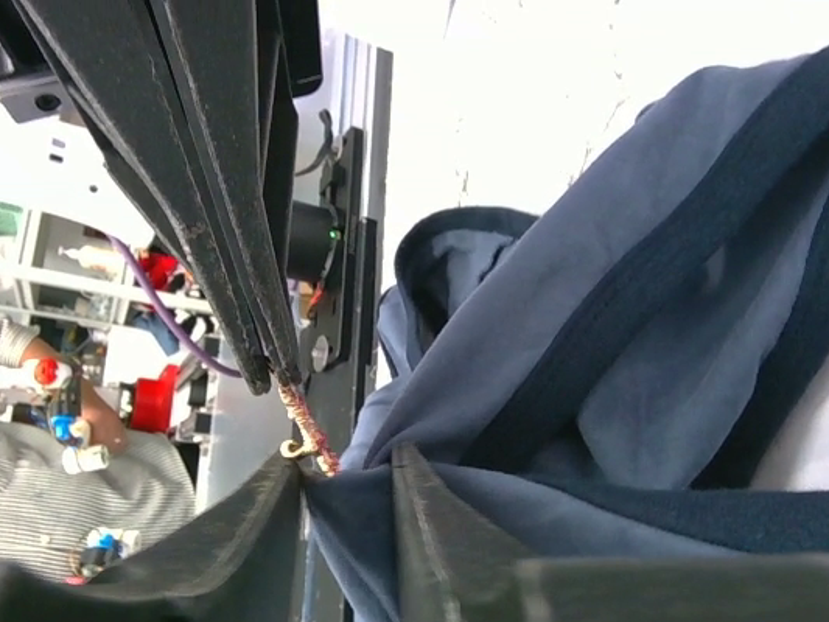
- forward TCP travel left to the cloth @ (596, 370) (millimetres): 21
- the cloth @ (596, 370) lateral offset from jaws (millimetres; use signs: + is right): 64
